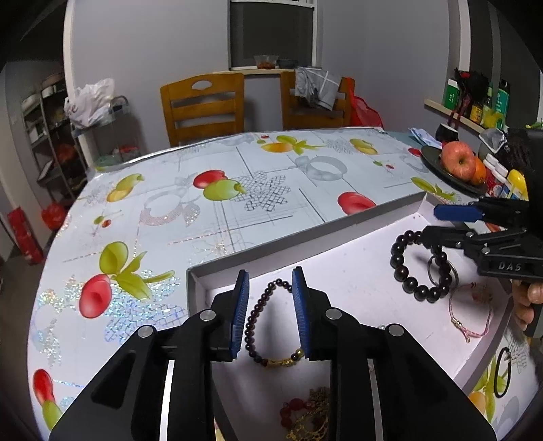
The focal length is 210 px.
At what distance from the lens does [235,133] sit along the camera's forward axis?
97.1 cm

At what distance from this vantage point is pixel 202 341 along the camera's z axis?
0.063 meters

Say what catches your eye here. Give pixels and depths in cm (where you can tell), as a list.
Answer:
- white tray [305, 234]: 17.1 cm
- dark red bead bracelet [253, 319]
- pink cord bracelet [472, 315]

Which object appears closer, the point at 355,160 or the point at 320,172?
the point at 320,172

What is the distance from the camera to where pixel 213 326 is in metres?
0.073

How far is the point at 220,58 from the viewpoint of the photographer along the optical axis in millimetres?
811

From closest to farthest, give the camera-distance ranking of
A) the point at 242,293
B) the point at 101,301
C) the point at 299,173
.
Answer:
the point at 242,293
the point at 101,301
the point at 299,173

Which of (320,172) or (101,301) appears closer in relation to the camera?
(101,301)

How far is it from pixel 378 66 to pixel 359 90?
0.239m

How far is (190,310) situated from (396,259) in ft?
0.606

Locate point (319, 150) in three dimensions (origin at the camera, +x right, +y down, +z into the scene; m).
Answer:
(0.094, -0.146, 0.385)

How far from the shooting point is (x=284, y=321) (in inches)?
5.86

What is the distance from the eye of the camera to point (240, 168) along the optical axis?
0.327 metres

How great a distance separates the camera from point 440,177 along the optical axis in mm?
342

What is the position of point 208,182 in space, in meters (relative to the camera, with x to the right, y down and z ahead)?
(-0.094, -0.062, 0.296)

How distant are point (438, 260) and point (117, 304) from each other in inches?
13.18

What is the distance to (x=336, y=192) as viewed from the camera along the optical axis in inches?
11.08

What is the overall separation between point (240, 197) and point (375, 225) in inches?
6.67
